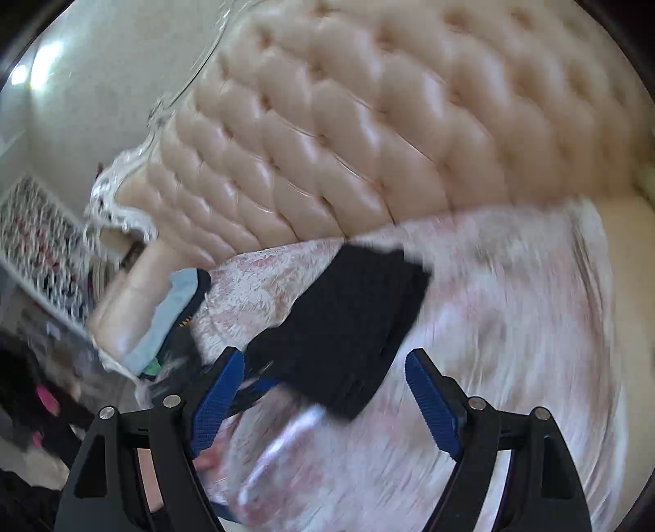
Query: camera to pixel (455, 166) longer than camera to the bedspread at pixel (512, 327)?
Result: Yes
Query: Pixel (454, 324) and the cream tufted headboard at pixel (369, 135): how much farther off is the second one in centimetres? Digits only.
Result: 11.6
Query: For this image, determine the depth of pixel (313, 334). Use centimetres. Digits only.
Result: 35.5
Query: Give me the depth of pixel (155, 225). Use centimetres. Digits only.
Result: 86.4
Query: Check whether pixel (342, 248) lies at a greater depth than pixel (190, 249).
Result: No
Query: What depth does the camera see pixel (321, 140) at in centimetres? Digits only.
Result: 43.6
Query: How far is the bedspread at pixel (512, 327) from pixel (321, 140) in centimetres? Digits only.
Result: 44.8
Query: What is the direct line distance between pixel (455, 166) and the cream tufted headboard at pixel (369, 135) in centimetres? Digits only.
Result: 17.0
